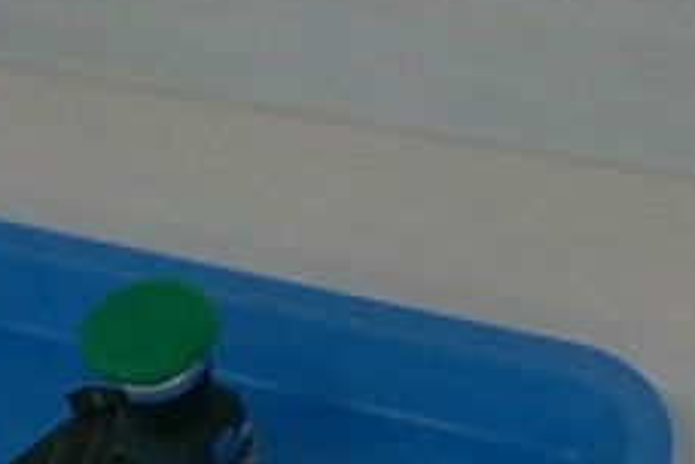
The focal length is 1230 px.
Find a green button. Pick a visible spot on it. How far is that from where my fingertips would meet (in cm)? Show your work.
Where the fingertips would meet: at (630, 456), depth ≈ 10.1 cm
Green button: at (147, 334), depth ≈ 34.3 cm
Forward = object depth - fingertip depth = 34.3 - 10.1 = 24.2 cm
Right of the fingertips ≈ -11.4 cm
Down from the fingertips ≈ 2.1 cm
Straight-line distance = √(forward² + right² + down²) = √(24.2² + (-11.4)² + 2.1²) = 26.8 cm
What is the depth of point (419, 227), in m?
0.507
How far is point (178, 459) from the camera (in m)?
0.356
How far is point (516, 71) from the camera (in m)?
0.551
